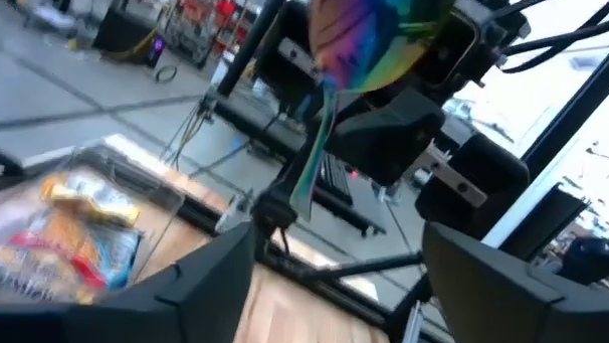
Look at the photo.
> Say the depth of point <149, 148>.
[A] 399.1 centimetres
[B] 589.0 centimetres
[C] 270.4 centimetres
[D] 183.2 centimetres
C
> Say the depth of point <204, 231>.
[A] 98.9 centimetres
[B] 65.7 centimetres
B
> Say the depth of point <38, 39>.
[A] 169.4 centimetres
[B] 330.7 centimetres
B
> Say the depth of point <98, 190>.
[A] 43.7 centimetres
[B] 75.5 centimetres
A
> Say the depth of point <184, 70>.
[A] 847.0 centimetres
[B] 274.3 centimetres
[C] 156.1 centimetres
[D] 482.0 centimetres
D
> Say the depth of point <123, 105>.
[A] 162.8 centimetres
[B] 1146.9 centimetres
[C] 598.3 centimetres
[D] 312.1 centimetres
D
